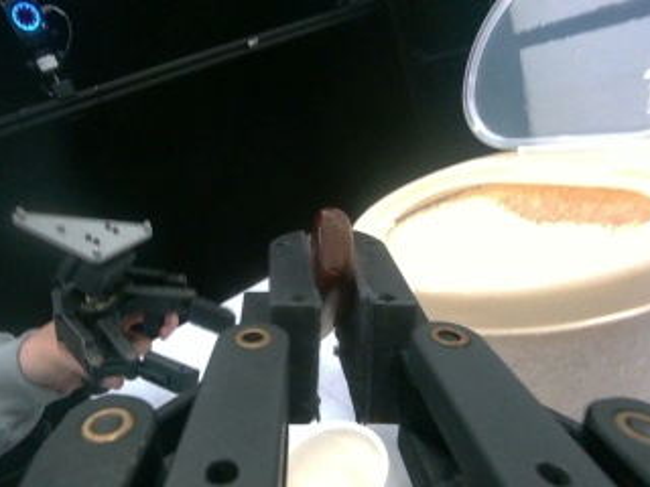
the cup @ <338, 457> z-depth:
264 mm
direct distance the point at <636, 285>–the spoon @ <332, 248>:
154 mm
additional distance the point at <240, 248> beyond the point at <354, 327>:
1277 mm
spatial distance the point at <102, 289> to the point at <240, 248>:
1040 mm
closer to camera (the spoon @ <332, 248> vs the point at <636, 285>):
the spoon @ <332, 248>
